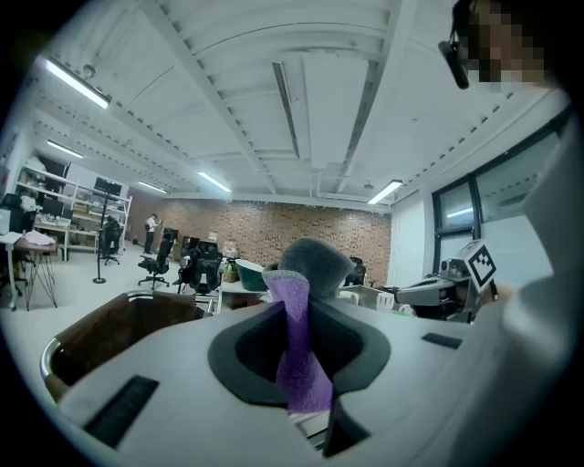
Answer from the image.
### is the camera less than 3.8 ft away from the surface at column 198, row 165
No

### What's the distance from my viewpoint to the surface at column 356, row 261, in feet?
8.0 ft

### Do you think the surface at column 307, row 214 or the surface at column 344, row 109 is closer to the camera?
The surface at column 344, row 109

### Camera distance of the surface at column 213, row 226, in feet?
13.2 ft

